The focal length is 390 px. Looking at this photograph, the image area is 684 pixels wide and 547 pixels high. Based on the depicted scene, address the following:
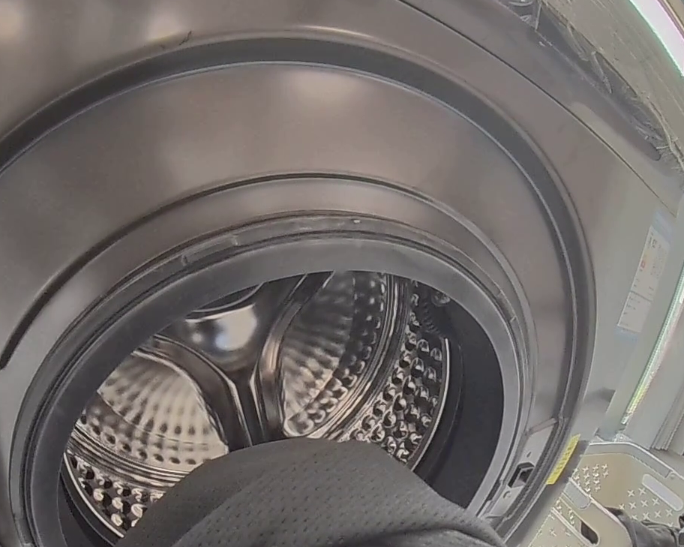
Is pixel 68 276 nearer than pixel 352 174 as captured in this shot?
Yes

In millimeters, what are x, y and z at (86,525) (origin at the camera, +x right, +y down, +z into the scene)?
(-160, 154, 179)

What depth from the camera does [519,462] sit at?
282mm

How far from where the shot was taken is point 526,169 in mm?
195

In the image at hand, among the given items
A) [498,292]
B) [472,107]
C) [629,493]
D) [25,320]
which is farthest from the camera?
[629,493]

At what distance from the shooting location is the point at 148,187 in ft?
0.416

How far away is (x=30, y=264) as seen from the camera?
4.42 inches

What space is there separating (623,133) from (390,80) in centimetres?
17.1

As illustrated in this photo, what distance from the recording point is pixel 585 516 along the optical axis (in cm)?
46.3

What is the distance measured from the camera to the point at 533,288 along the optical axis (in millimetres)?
226

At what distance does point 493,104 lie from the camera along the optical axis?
174 mm

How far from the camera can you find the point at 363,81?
149mm

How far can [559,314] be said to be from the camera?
0.244 meters

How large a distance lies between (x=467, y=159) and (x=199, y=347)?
359 mm

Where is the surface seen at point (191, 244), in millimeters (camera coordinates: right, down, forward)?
(-54, -12, 137)

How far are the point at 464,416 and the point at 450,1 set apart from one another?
0.851 feet

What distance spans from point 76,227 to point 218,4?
0.296 ft

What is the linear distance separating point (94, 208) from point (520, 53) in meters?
0.193

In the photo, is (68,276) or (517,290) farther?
(517,290)

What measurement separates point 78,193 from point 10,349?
0.212ft

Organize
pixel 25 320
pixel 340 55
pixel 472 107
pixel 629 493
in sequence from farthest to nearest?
pixel 629 493
pixel 472 107
pixel 340 55
pixel 25 320

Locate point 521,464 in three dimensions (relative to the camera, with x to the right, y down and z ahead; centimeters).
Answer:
(15.2, 15.1, 28.3)

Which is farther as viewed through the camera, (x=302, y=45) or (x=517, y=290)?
(x=517, y=290)
